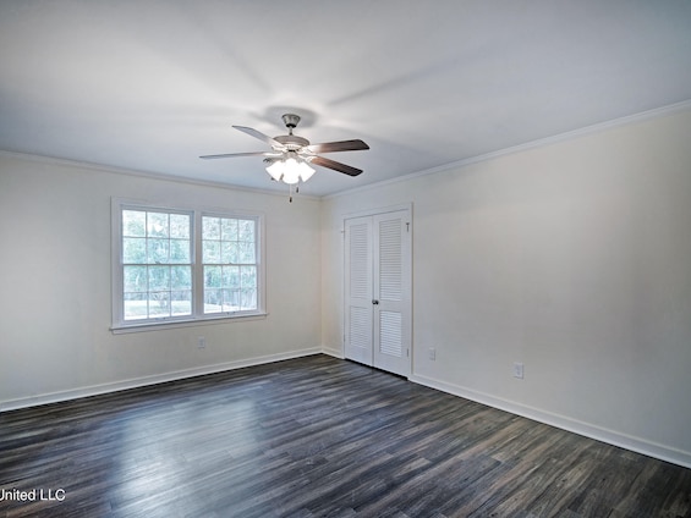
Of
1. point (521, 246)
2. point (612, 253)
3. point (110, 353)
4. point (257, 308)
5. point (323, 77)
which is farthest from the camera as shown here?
point (257, 308)

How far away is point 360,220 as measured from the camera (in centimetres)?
526

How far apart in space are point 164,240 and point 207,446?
267 cm

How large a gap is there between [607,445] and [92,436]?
4.11 m

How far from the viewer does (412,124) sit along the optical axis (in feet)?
9.62

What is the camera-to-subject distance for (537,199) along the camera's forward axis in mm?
3366

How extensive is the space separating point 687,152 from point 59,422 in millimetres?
5488

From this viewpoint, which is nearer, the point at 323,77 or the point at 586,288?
the point at 323,77

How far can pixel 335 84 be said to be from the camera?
2304 mm

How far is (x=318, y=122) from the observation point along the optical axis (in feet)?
9.49

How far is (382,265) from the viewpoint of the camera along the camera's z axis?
4935 millimetres

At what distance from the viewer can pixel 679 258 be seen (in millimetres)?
2595

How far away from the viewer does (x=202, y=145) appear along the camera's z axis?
11.3 feet

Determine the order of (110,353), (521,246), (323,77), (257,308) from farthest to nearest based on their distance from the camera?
(257,308)
(110,353)
(521,246)
(323,77)

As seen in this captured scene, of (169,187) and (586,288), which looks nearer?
(586,288)

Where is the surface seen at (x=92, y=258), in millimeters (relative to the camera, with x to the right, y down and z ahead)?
(-2761, -7, 4097)

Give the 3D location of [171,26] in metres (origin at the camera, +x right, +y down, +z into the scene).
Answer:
(-0.81, -1.09, 1.75)

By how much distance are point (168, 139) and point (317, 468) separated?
2.93 metres

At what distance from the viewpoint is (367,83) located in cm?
229

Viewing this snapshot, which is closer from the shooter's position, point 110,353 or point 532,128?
point 532,128

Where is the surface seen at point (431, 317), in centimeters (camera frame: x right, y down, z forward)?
(100, 68, 431)

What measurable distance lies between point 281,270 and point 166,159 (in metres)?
2.25

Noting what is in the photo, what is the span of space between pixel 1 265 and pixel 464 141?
454 centimetres
